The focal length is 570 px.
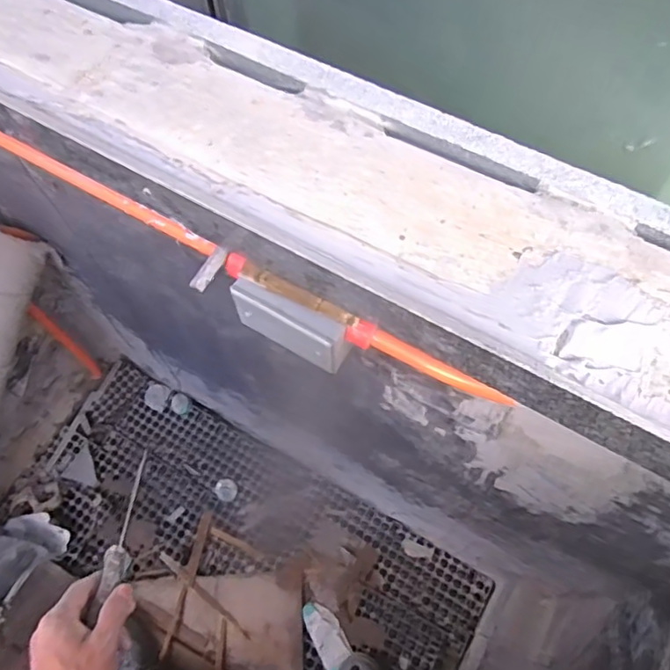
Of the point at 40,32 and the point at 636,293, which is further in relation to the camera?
the point at 40,32

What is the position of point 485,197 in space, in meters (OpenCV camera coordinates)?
(0.144, -0.132, 0.531)

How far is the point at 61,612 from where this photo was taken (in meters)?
0.512

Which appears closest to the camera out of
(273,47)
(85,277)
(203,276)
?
(203,276)

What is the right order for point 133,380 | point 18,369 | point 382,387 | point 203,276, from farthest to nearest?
point 133,380 > point 18,369 > point 382,387 > point 203,276

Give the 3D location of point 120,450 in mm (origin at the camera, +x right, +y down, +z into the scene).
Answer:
(-597, 321, 1616)

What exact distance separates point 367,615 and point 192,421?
2.248 feet

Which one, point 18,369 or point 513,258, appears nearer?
point 513,258

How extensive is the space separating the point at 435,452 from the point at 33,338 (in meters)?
1.026

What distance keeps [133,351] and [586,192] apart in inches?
51.31

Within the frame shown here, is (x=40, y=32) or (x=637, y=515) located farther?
(x=40, y=32)

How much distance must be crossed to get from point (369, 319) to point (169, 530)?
1.200 m

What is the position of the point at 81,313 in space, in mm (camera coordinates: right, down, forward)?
(-630, -55, 1426)

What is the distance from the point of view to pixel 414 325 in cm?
47.4

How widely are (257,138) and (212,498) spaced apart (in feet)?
3.815

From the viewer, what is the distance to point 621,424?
16.55 inches

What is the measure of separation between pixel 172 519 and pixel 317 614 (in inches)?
17.45

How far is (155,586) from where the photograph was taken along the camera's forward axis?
1.389m

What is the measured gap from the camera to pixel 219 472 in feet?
5.086

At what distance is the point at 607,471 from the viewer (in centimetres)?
54.2

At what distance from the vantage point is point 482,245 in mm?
505

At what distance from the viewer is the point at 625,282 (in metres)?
0.479

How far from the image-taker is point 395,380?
66.6 cm
